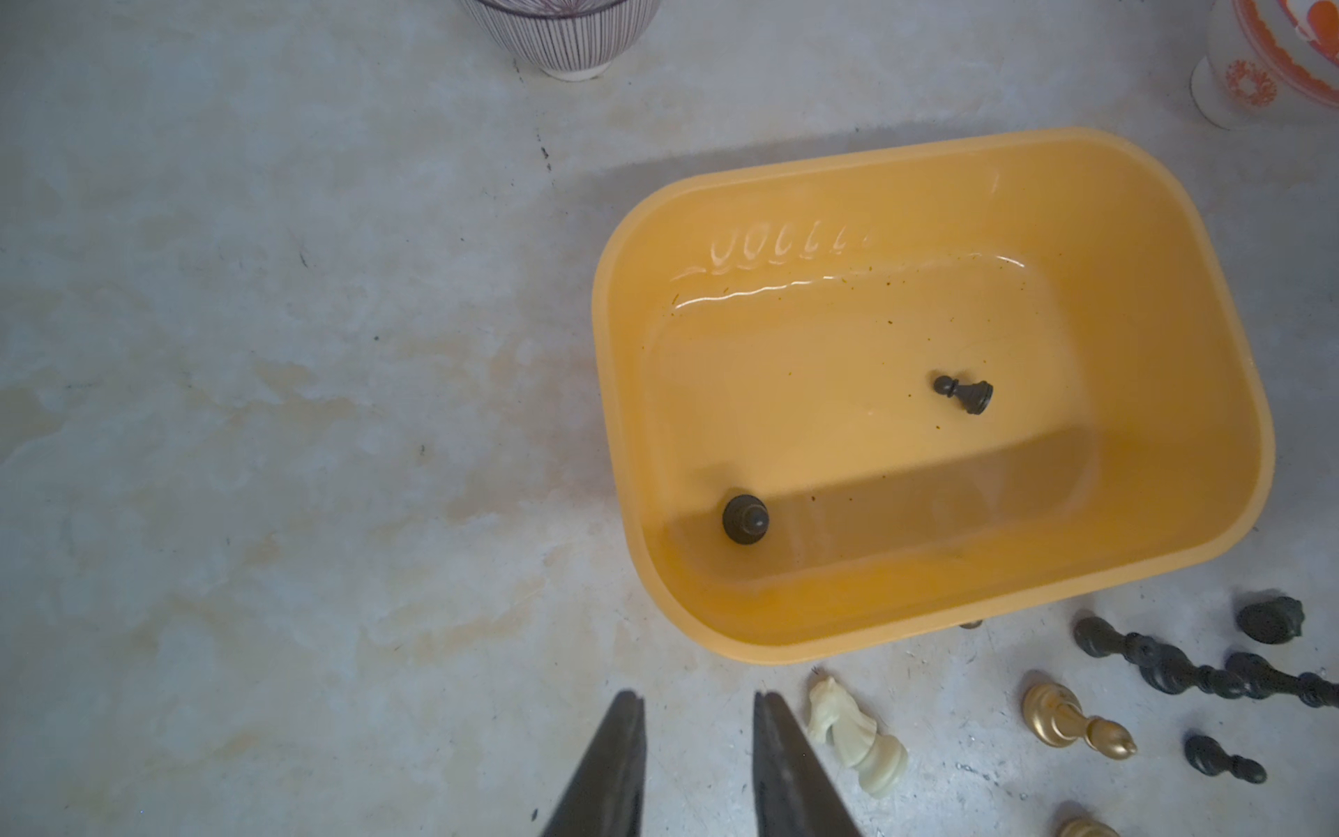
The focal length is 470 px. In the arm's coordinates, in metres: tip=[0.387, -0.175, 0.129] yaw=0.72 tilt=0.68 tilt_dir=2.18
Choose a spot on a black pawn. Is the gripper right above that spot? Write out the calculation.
Black pawn: at (1206, 754)
Spot straight below the gripper: (659, 616)
Offset right in the image ≈ 0.248 m
Offset up in the image ≈ -0.058 m
Image right, in the arm's axes = (cos(yaw), sin(yaw)) = (cos(0.72), sin(0.72)) = (0.752, 0.659)
Image up, in the arm's axes = (-sin(yaw), cos(yaw)) = (-0.659, 0.752)
Move = offset right · image right + offset up · image up = 0.248 · (0.752, 0.659) + (-0.058) · (-0.659, 0.752) = (0.225, 0.120) m
Goal = tip + move = (0.387, -0.175) + (0.225, 0.120) = (0.612, -0.055) m
Distance to move = √(0.225² + 0.120²) = 0.255 m
Lined up (within 0.02 m)? 0.255 ≥ 0.02, so no
